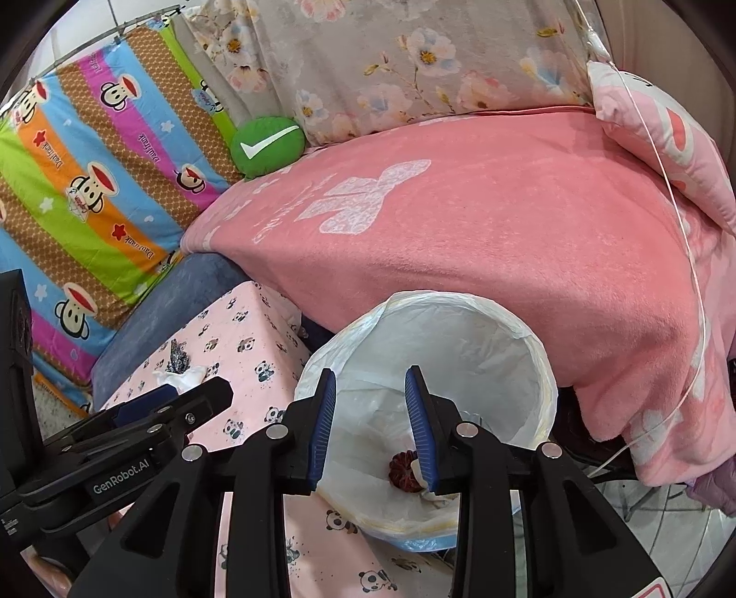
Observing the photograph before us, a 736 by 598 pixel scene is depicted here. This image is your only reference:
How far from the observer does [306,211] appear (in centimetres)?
56.7

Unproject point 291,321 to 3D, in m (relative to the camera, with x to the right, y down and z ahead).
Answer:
(-0.181, 0.026, 0.648)

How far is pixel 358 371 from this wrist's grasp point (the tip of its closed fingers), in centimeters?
21.2

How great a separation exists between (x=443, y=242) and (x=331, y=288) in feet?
0.738

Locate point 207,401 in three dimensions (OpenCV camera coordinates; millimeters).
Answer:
(-81, 46, 121)

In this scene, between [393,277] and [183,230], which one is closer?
[393,277]

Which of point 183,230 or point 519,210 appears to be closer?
point 519,210

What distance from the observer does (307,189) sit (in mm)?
685

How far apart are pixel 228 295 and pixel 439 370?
17.59 inches

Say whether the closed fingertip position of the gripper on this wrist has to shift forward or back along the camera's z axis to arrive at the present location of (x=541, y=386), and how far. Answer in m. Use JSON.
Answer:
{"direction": "forward", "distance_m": 0.069}

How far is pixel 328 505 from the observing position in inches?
8.14

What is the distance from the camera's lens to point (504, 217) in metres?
0.323

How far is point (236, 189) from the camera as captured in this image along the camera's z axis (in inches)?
42.61

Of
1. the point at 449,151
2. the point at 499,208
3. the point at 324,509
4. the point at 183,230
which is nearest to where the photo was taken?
the point at 324,509

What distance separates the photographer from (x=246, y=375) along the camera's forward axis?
1.184 ft

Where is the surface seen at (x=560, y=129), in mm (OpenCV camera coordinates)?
(423, -399, 431)

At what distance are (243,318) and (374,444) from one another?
301 mm

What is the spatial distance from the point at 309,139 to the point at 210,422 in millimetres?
1212

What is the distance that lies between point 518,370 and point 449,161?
0.419m

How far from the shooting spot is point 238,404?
329 millimetres

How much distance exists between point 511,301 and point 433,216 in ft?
0.557

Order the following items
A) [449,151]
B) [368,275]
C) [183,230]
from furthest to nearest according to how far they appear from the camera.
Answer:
[183,230], [449,151], [368,275]

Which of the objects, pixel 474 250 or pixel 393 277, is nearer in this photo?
pixel 474 250

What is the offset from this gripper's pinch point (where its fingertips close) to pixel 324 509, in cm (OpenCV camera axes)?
(-4.1, 13.9, 7.5)

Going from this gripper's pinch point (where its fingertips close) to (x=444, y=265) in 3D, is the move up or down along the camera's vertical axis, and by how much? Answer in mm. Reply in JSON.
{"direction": "up", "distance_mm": 88}

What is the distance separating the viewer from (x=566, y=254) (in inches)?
9.83

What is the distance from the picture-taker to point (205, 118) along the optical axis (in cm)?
90.0
